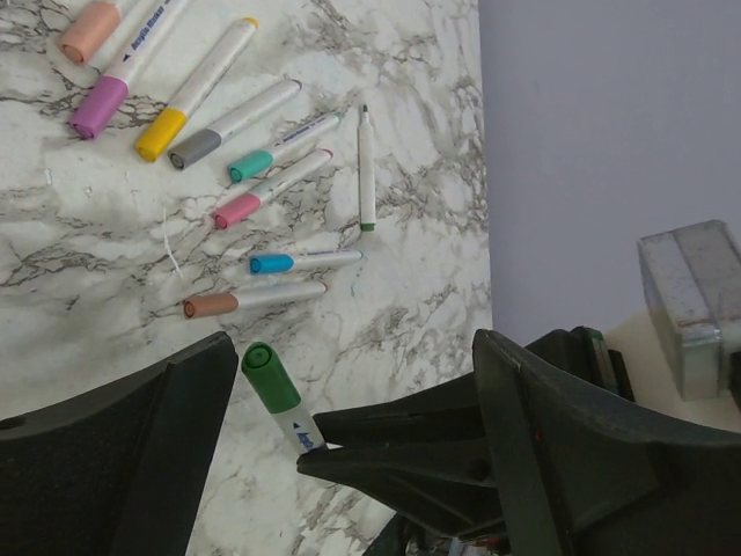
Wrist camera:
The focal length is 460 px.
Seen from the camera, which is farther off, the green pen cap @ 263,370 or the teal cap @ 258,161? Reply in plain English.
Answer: That's the teal cap.
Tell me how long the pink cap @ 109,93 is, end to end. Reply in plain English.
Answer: Somewhere around 3.1 centimetres.
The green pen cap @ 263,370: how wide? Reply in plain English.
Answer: Maybe 1.2 centimetres.
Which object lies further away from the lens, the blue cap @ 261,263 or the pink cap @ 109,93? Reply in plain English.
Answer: The blue cap is farther.
